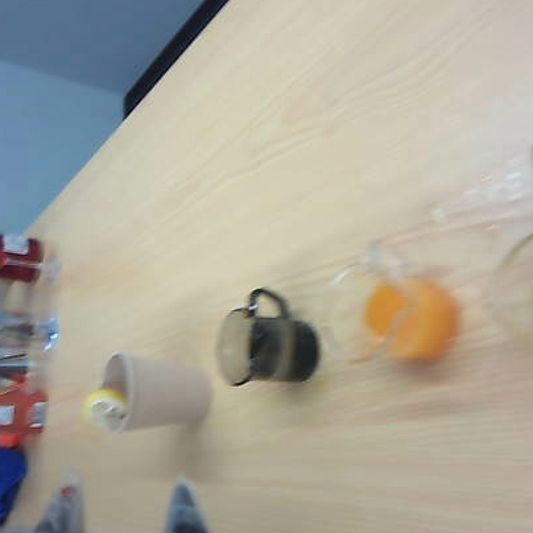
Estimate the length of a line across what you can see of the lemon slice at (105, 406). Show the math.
Actual size ≈ 3.8 cm
Opposite edges: (95, 424), (116, 390)
Size in the image = √((116 - 95)² + (424 - 390)²) = 40 px
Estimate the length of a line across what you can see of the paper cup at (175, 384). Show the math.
Actual size ≈ 8.8 cm
Opposite edges: (120, 392), (207, 380)
Size in the image = √((207 - 120)² + (392 - 380)²) = 88 px
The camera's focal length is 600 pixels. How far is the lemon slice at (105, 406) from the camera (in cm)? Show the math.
Depth = focal length · actual size / size in the image = 600 · 3.8 / 40 = 57.0 cm
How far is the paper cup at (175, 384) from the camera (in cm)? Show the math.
Depth = focal length · actual size / size in the image = 600 · 8.8 / 88 = 60.0 cm
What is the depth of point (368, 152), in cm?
45.3
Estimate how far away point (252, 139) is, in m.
0.594
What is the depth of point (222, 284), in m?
0.605
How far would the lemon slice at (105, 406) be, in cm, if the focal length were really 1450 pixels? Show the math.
Depth = focal length · actual size / size in the image = 1450 · 3.8 / 40 = 137.8 cm
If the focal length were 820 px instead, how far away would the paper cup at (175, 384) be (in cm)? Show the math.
Depth = focal length · actual size / size in the image = 820 · 8.8 / 88 = 82.0 cm
